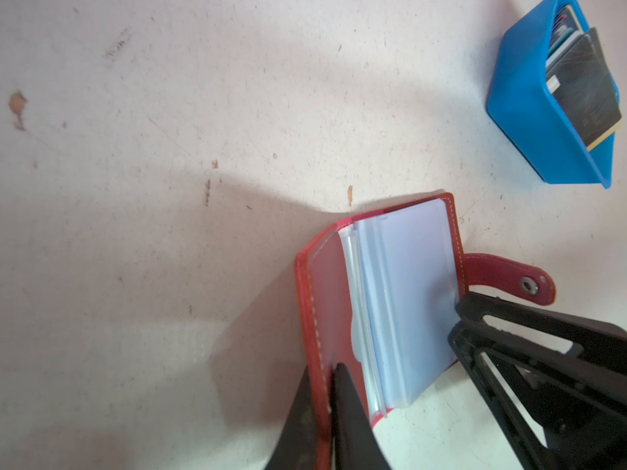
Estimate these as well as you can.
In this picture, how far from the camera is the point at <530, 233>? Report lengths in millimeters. That's 221 millimeters.
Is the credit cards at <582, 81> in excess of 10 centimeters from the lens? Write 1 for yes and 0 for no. 1
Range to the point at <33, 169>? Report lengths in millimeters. Estimated at 84 millimeters.
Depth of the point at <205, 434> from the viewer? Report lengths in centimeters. It's 10.6 centimeters away.
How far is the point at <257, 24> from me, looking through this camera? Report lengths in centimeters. About 11.4 centimeters.
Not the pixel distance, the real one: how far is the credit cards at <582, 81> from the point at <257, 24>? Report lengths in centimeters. Best guess: 22.2 centimeters.
